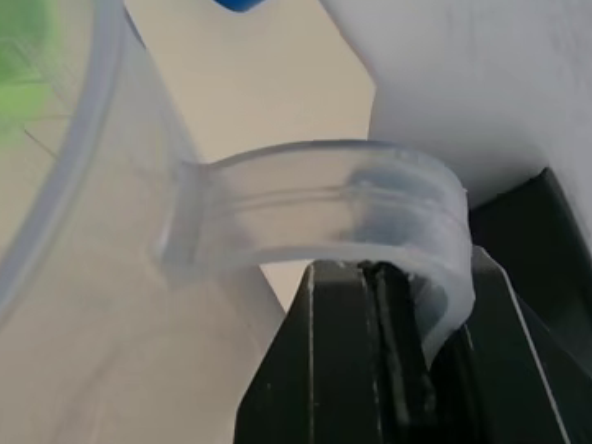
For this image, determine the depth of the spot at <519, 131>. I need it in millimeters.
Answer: 774 millimeters
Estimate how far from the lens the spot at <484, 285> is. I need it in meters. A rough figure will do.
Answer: 0.07 meters
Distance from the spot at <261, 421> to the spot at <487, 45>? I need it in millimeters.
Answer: 715 millimeters
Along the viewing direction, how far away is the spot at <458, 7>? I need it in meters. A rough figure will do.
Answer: 0.69 meters
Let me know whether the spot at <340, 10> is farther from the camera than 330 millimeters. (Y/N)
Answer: Y
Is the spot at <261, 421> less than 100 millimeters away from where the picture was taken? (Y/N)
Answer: Y
